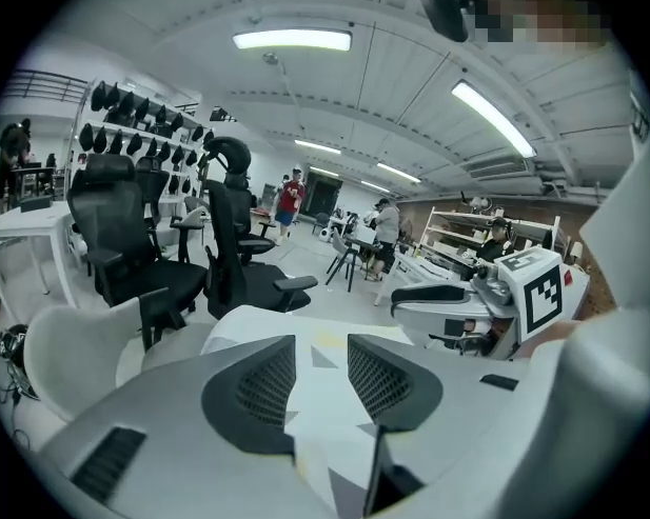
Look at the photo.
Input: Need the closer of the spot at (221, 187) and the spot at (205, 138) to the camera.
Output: the spot at (221, 187)
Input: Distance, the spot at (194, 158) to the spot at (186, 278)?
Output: 2.155m
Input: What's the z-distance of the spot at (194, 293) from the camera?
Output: 0.729m
